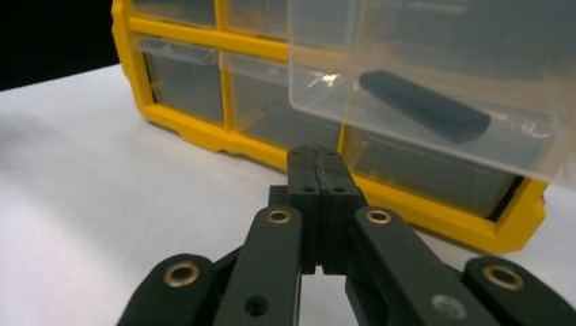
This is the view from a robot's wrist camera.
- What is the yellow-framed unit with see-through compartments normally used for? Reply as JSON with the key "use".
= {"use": "storing and organizing small items"}
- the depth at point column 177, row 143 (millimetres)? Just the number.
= 325
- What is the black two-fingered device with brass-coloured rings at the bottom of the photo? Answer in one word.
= Gripper
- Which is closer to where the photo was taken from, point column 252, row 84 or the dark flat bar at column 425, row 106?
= dark flat bar at column 425, row 106
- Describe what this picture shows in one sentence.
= A black robotic gripper points toward a yellow-framed storage unit with clear drawers on a white surface, with a clear plastic container holding a dark bar-shaped object in front of it.
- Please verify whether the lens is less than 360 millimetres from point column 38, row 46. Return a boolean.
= False
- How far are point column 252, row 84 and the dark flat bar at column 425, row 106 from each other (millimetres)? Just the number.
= 143
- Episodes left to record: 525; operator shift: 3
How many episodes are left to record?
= 525 episodes
